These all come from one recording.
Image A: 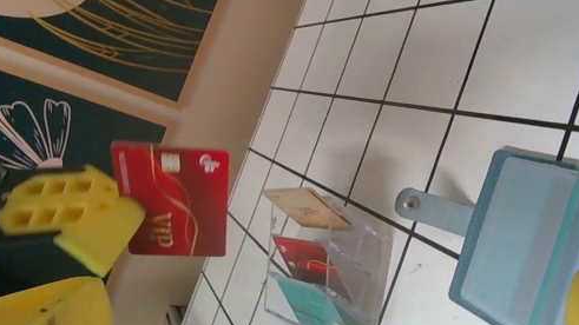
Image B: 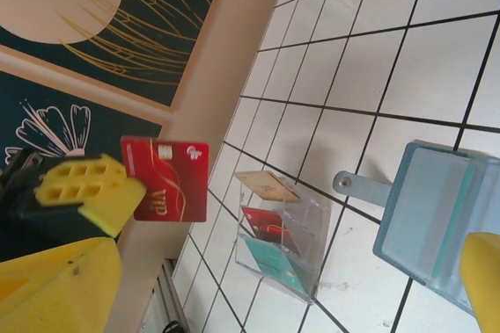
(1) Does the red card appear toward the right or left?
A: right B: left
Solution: B
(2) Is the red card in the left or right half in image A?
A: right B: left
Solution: B
